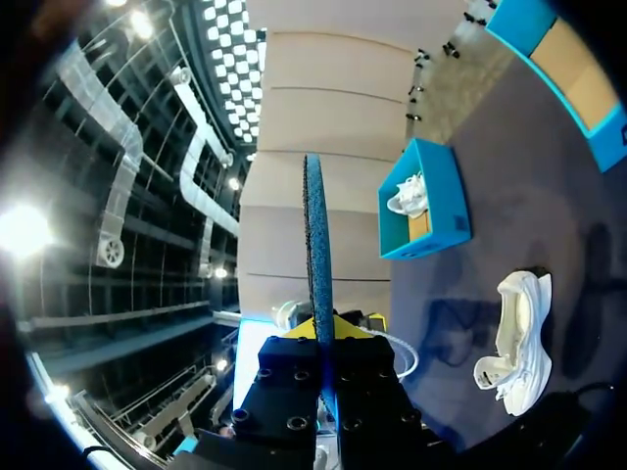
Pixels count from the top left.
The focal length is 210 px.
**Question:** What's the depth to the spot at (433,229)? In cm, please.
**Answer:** 44.3cm

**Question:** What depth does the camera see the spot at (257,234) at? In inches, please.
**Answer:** 75.4in

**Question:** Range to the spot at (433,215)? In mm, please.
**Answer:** 451mm

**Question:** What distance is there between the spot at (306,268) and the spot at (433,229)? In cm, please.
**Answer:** 161.7cm

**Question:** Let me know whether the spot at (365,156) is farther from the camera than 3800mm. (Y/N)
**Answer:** N

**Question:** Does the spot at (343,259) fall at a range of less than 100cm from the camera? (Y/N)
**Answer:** N

